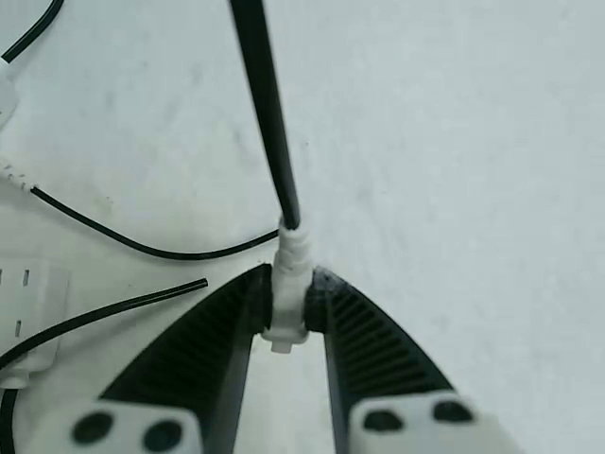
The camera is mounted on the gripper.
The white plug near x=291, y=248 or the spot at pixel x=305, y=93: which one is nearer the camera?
white plug near x=291, y=248
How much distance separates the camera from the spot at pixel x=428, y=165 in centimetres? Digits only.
21.7
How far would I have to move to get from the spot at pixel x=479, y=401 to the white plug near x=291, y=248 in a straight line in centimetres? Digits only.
13.3
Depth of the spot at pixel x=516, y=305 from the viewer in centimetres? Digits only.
20.0
